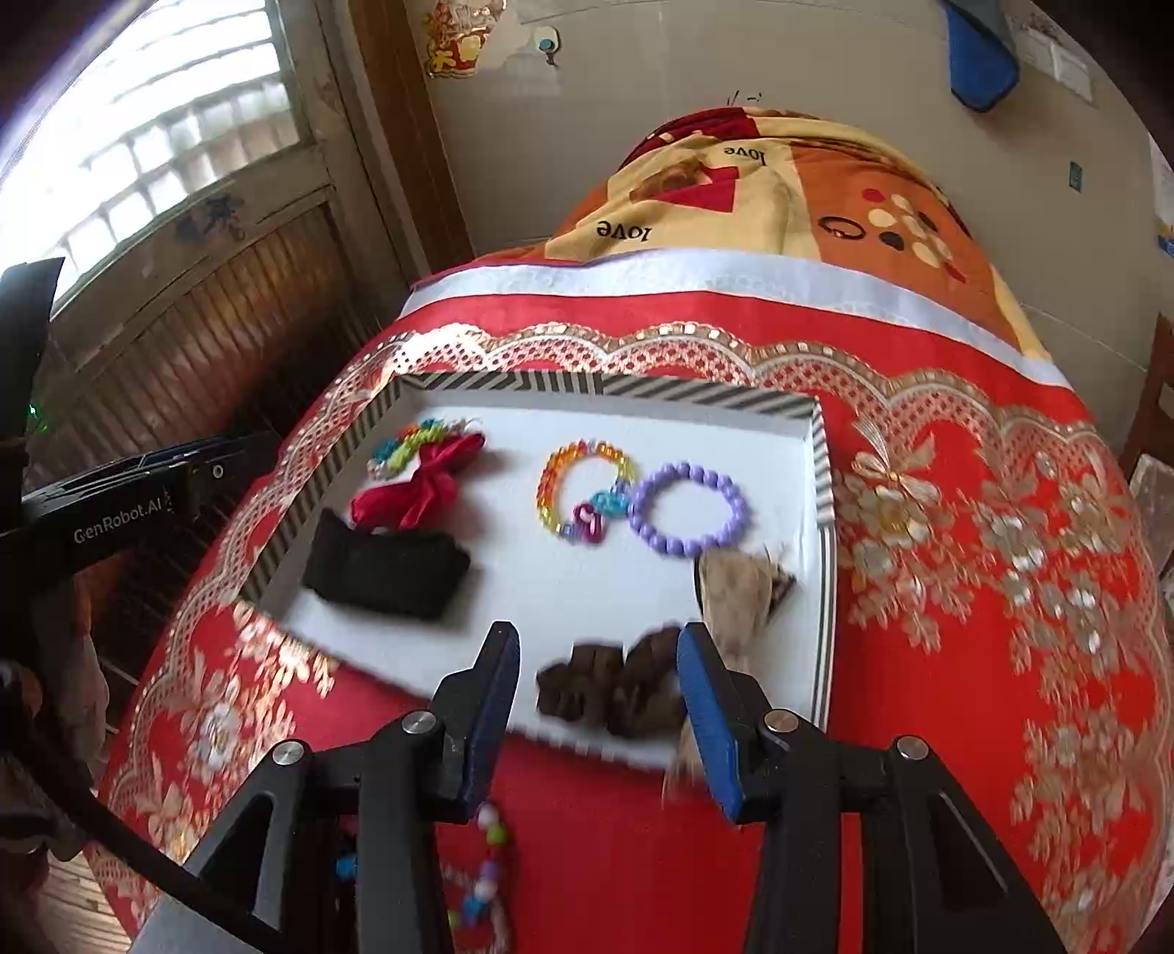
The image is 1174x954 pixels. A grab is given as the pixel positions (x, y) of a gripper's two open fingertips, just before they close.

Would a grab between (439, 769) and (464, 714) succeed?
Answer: No

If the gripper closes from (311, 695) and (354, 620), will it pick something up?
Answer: Yes

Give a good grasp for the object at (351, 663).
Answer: [[348, 691], [367, 649]]

